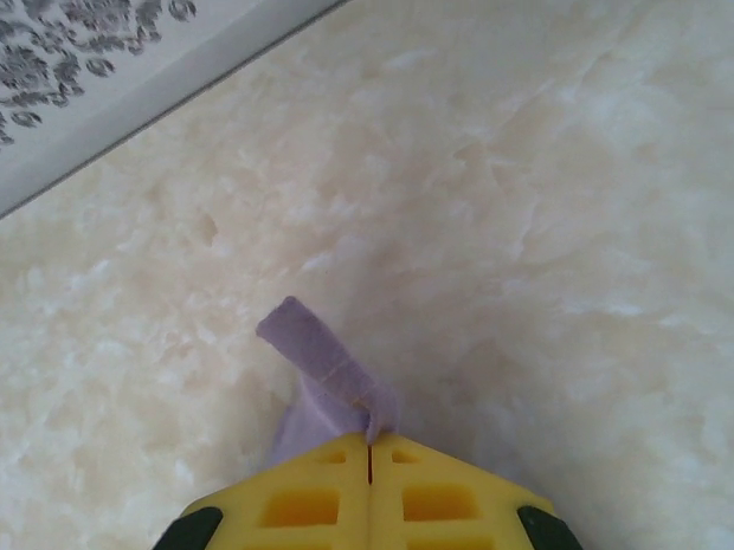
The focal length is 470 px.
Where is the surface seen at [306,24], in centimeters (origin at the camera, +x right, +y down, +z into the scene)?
(-3.6, -14.8, 27.6)

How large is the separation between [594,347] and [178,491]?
0.24 meters

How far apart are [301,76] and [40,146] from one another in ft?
0.58

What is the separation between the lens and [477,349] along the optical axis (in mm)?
230

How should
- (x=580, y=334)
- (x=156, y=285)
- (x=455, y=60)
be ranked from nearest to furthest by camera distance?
1. (x=580, y=334)
2. (x=455, y=60)
3. (x=156, y=285)

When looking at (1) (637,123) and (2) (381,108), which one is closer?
(1) (637,123)

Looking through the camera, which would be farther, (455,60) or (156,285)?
(156,285)

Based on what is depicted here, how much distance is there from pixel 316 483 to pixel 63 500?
0.31 m

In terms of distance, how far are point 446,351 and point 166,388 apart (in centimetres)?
17.1

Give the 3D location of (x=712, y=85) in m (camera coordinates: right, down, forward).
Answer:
(0.156, -0.086, 0.210)

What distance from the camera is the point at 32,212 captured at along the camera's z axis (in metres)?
0.32

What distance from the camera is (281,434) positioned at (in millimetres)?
256

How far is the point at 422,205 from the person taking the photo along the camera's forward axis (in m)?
0.24

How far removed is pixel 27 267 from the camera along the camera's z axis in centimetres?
32.1

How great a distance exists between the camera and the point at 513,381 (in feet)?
0.74

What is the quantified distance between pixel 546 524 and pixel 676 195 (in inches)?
7.98

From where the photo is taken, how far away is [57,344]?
0.31 m

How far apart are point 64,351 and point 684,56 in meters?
0.39

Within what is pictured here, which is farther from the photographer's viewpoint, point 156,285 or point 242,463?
point 156,285

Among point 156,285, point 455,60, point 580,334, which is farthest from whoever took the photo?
point 156,285

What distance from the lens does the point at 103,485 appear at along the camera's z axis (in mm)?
289

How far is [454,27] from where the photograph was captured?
247 millimetres

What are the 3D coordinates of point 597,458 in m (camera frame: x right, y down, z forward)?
(0.106, 0.084, 0.211)
